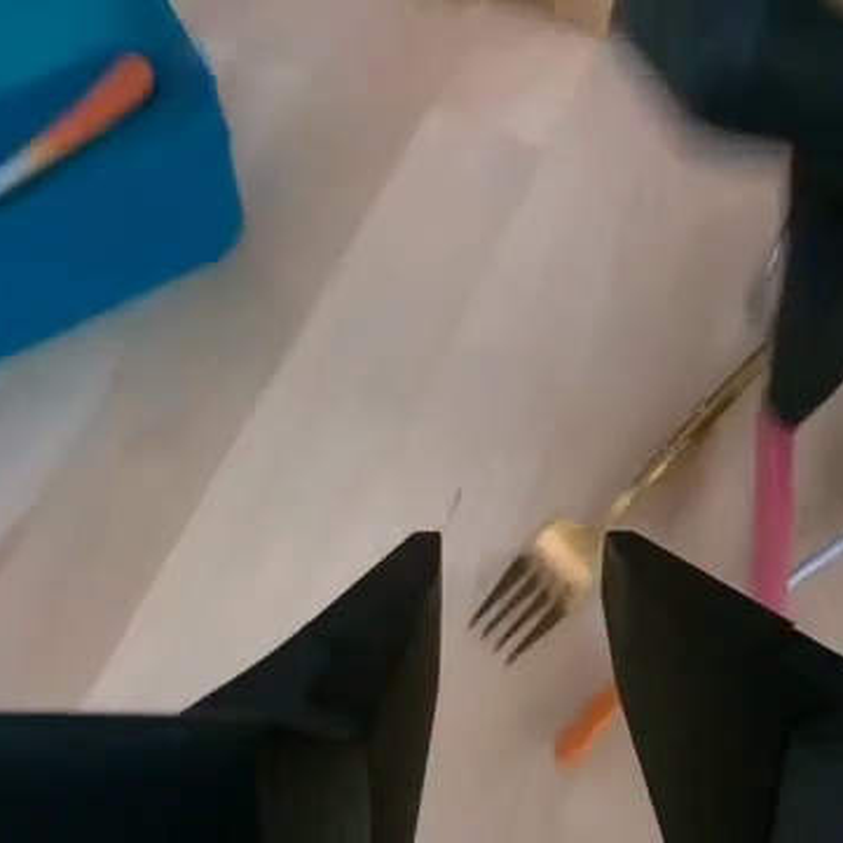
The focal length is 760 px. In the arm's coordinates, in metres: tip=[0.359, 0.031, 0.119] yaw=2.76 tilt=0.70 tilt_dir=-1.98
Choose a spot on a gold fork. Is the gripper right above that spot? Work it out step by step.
Gold fork: at (544, 586)
Spot straight below the gripper: (477, 639)
Gap right in the image ≈ 0.021 m
Gap up in the image ≈ 0.015 m
Image right, in the arm's axes = (cos(yaw), sin(yaw)) = (cos(2.76), sin(2.76)) = (-0.928, 0.372)
Image up, in the arm's axes = (-sin(yaw), cos(yaw)) = (-0.372, -0.928)
Move = gap right × image right + gap up × image up = 0.021 × (-0.928, 0.372) + 0.015 × (-0.372, -0.928) = (-0.025, -0.006) m
Target = tip + move = (0.359, 0.031) + (-0.025, -0.006) = (0.334, 0.025) m
Length of the move = √((-0.025)² + (-0.006)²) = 0.026 m
Lined up (within 0.02 m)? 0.026 ≥ 0.02, so no
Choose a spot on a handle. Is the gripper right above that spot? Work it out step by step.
Handle: at (694, 432)
Spot straight below the gripper: (477, 639)
Gap right in the image ≈ 0.072 m
Gap up in the image ≈ 0.065 m
Image right, in the arm's axes = (cos(yaw), sin(yaw)) = (cos(2.76), sin(2.76)) = (-0.928, 0.372)
Image up, in the arm's axes = (-sin(yaw), cos(yaw)) = (-0.372, -0.928)
Move = gap right × image right + gap up × image up = 0.072 × (-0.928, 0.372) + 0.065 × (-0.372, -0.928) = (-0.091, -0.034) m
Target = tip + move = (0.359, 0.031) + (-0.091, -0.034) = (0.268, -0.003) m
Length of the move = √((-0.091)² + (-0.034)²) = 0.097 m
Lined up (within 0.02 m)? 0.097 ≥ 0.02, so no
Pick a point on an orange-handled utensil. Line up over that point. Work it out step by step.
Orange-handled utensil: at (118, 94)
Spot straight below the gripper: (477, 639)
Gap right in the image ≈ -0.132 m
Gap up in the image ≈ 0.196 m
Image right, in the arm's axes = (cos(yaw), sin(yaw)) = (cos(2.76), sin(2.76)) = (-0.928, 0.372)
Image up, in the arm's axes = (-sin(yaw), cos(yaw)) = (-0.372, -0.928)
Move = gap right × image right + gap up × image up = -0.132 × (-0.928, 0.372) + 0.196 × (-0.372, -0.928) = (0.050, -0.231) m
Target = tip + move = (0.359, 0.031) + (0.050, -0.231) = (0.409, -0.200) m
Length of the move = √(0.050² + (-0.231)²) = 0.236 m
Lined up before the move (within 0.02 m)? 0.236 ≥ 0.02, so no
